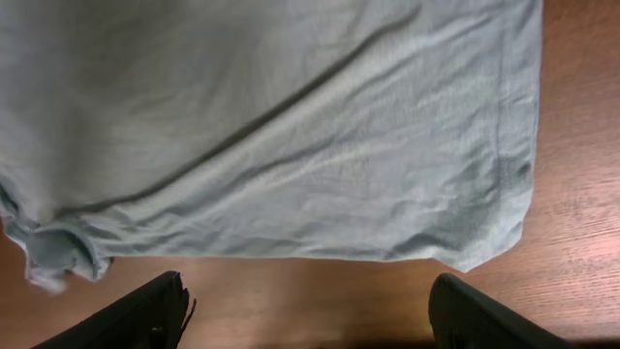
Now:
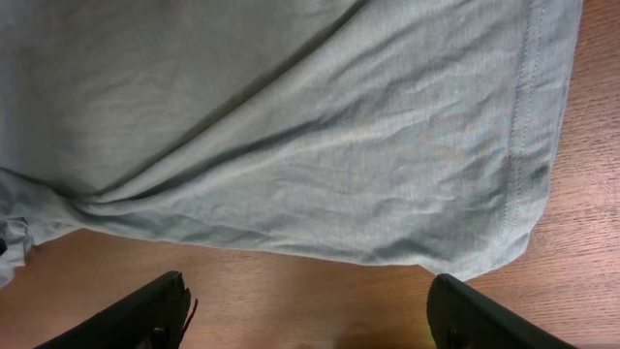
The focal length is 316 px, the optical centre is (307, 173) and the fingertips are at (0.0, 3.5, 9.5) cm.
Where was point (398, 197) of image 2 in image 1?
[410, 199]
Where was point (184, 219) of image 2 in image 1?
[222, 235]
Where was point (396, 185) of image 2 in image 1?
[408, 189]
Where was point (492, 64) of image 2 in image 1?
[477, 86]
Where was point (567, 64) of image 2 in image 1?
[535, 84]
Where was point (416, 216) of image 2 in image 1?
[426, 214]
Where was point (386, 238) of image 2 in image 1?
[403, 235]
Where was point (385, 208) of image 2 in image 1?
[400, 210]
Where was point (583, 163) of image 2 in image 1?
[547, 167]
